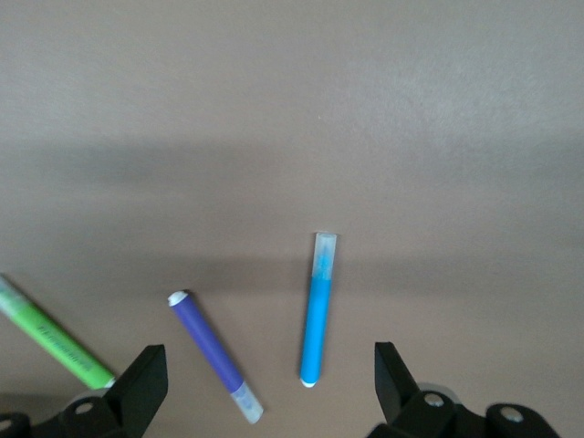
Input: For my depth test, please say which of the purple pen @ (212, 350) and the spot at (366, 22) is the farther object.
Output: The purple pen @ (212, 350).
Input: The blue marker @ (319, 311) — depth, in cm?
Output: 27.8 centimeters.
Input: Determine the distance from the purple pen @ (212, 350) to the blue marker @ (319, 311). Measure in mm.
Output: 94 millimeters.
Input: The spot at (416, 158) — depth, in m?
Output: 0.262 meters.
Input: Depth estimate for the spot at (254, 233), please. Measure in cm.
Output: 27.5 centimeters.
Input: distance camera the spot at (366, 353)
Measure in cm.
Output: 30.1 centimeters.
